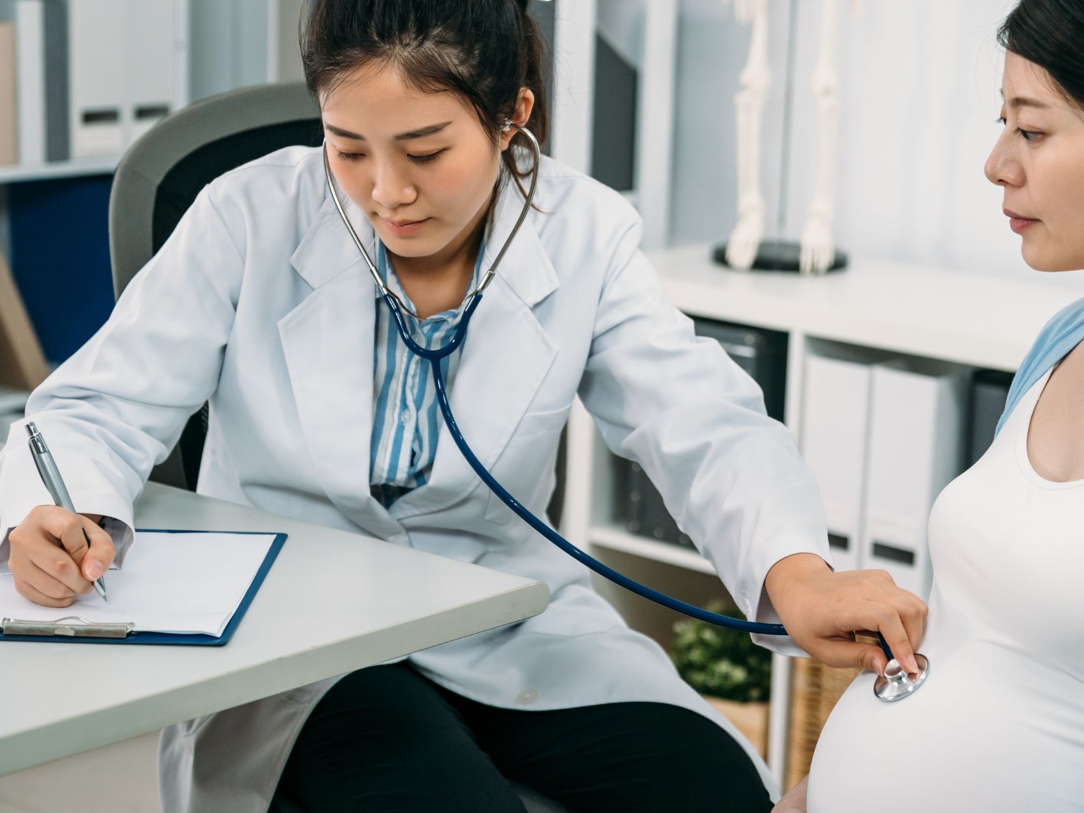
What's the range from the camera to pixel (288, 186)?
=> 236 cm
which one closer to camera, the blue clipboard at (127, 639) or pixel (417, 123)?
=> the blue clipboard at (127, 639)
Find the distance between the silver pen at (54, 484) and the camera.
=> 201 cm
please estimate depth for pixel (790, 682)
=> 334 cm
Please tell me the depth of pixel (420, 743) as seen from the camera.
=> 216 cm
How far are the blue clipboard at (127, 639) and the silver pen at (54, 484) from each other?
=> 20 cm
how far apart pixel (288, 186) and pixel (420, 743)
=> 53 cm
